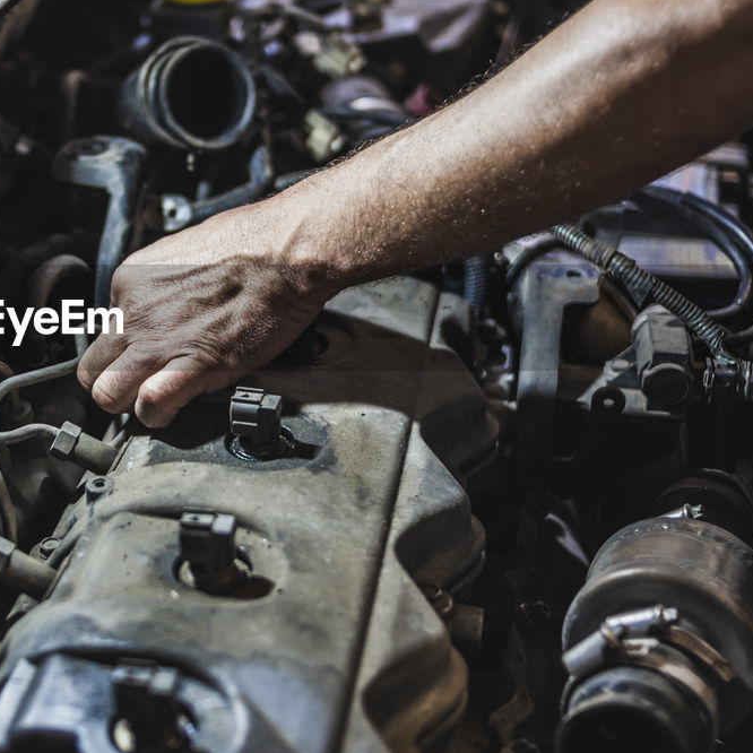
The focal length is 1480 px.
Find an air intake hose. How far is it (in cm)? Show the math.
Position in the image: (189, 96)
Endpoints: (119, 106), (254, 87)
Span in the image = sqrt((254 - 119)^2 + (106 - 87)^2) = 136 px
Actual span: about 8.7 cm
Depth = focal length * actual span / span in the image = 1480 * 8.7 / 136 = 94.7 cm
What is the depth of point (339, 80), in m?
1.105
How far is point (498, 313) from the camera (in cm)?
90.1
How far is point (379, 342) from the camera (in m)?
0.795
